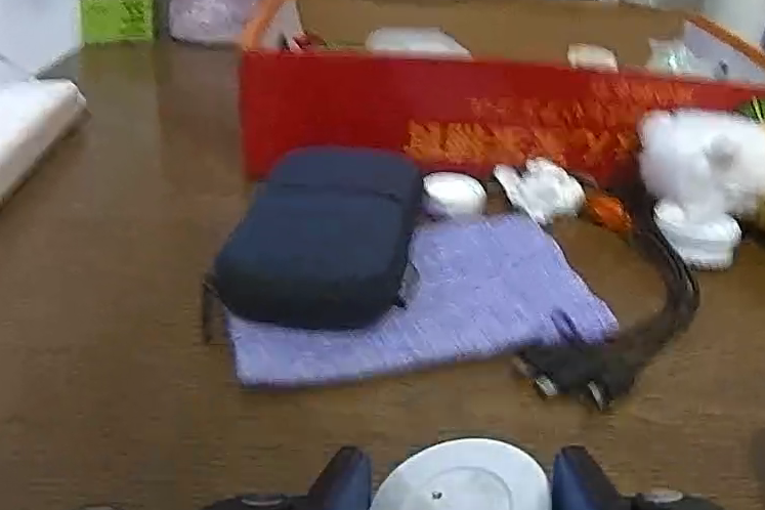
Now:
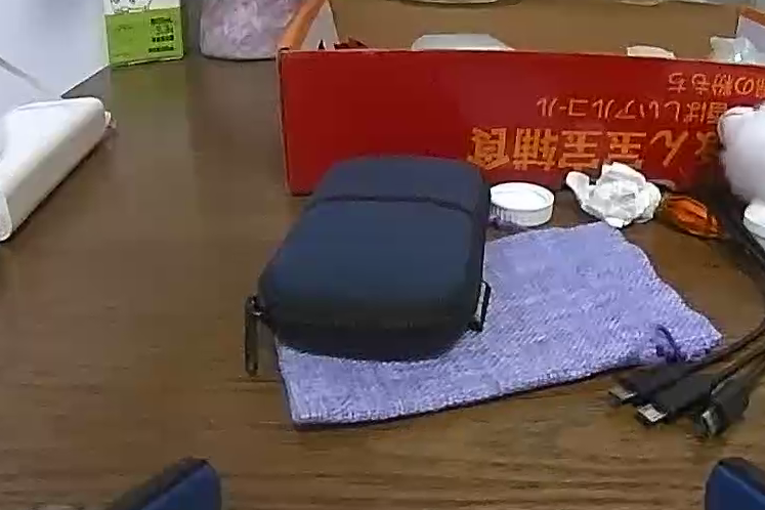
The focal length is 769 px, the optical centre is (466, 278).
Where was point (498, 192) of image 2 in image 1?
[430, 181]
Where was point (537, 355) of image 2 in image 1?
[451, 331]
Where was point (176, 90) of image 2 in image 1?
[145, 71]
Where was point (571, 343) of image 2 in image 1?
[483, 322]
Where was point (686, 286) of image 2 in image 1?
[593, 275]
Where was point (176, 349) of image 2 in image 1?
[141, 318]
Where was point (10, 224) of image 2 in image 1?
out of view
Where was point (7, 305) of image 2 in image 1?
out of view
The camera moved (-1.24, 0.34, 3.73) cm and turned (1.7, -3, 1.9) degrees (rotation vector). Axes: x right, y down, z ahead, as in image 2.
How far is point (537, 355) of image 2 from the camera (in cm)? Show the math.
Same point in image 1: (451, 331)
Lens distortion: small
Corrected for the turn = (451, 331) rotated by (-1.7, 3, -1.9) degrees = (493, 354)
Parallax in x = 493 - 537 = -44 px
Pixels from centre = 493 - 466 = 27 px
Depth = (focal length * move right - pixels from centre * move ahead) / parallax = (769 * (-1.24) - 27 * 3.73) / (-44) = (-953.56 - 100.71) / (-44) = -1054.27 / (-44) = 24.0 cm
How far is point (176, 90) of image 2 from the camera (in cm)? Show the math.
Same point in image 1: (145, 71)
Lens distortion: too large to triangulate
Estimated depth ≈ 53.4 cm
